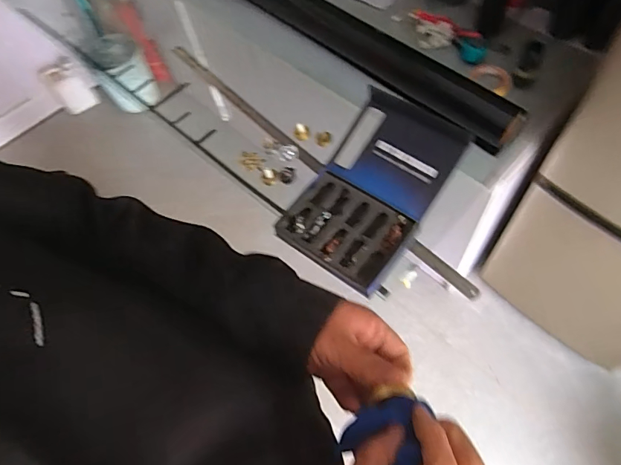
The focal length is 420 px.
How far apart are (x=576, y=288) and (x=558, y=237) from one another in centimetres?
17.2

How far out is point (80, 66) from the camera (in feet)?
6.985

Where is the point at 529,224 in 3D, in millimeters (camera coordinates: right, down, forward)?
(652, -23, 1221)

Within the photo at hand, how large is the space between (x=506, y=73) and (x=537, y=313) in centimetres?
78.9

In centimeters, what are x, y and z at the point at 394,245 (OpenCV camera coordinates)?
(16.9, 2.6, 83.9)

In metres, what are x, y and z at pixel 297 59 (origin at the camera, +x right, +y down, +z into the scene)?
(-0.036, -0.511, 1.256)

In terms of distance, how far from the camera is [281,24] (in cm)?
126.3

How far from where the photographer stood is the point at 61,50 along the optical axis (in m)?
2.038

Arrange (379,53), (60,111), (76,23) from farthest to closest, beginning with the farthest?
1. (60,111)
2. (76,23)
3. (379,53)

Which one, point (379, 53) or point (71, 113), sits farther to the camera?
point (71, 113)

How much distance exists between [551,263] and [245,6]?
1226 mm

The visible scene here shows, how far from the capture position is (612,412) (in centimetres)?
122.9

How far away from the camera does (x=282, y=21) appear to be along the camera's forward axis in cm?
124.7

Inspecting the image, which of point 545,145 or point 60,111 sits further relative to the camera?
point 60,111

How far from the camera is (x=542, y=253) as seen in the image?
1.231 meters

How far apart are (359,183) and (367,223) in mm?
93

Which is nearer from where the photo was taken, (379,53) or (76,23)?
(379,53)

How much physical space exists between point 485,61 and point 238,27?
77.9 centimetres

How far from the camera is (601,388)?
1.265 meters

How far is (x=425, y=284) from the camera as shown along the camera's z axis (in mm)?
1524

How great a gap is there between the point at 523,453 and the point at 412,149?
1.096 meters

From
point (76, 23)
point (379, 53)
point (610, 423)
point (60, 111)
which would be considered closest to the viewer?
point (379, 53)

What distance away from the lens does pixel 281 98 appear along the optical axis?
1304mm
